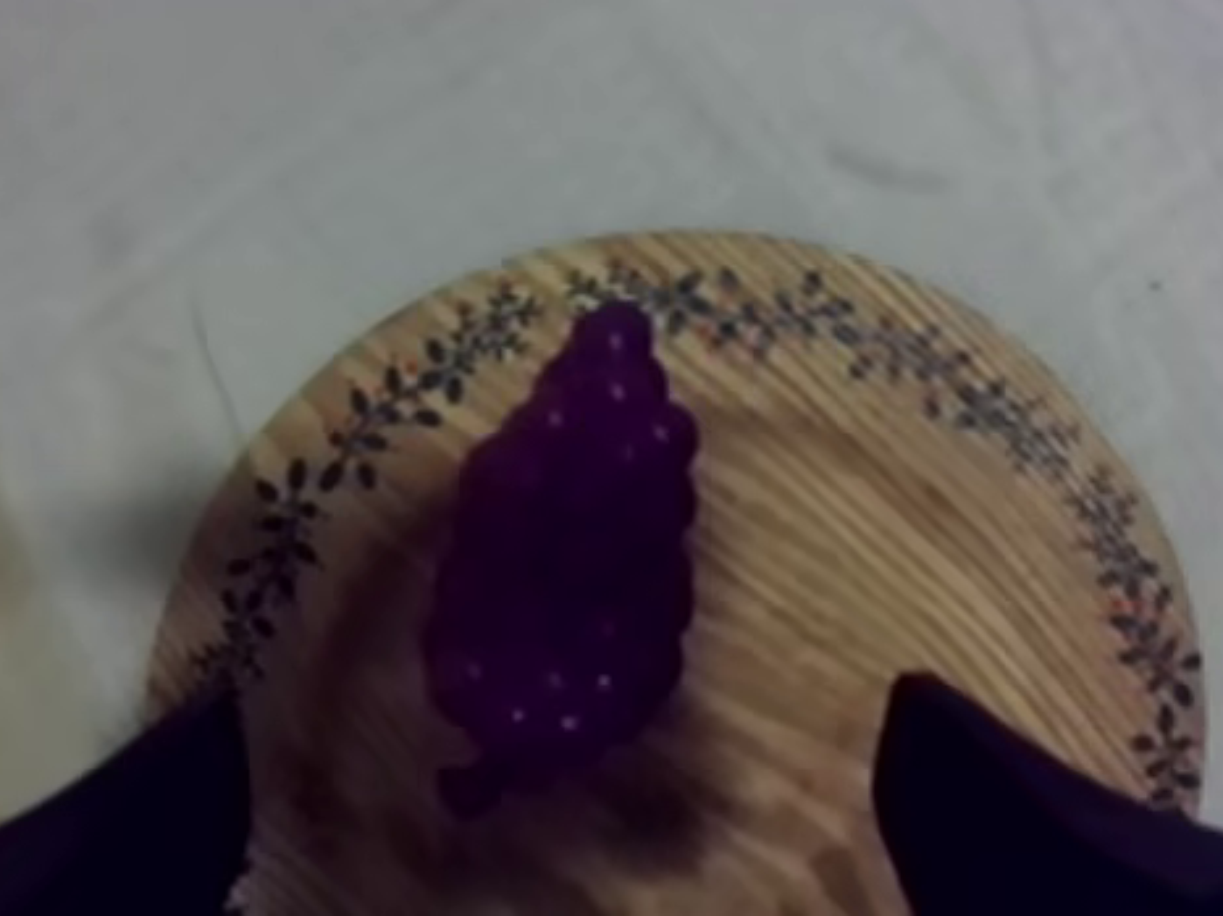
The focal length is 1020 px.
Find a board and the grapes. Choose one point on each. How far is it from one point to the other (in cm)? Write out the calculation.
Board: pixel (898, 534), depth ≈ 28.0 cm
Grapes: pixel (568, 547), depth ≈ 29.0 cm
Offset in the image plane ≈ 9.5 cm
Depth offset = 29.0 - 28.0 = 1.0 cm
Distance = sqrt(offset in the image plane^2 + depth offset^2) = sqrt(9.5^2 + 1.0^2) = 9.6 cm
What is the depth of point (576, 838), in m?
0.293
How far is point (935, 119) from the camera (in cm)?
29.4
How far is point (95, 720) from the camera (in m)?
0.321
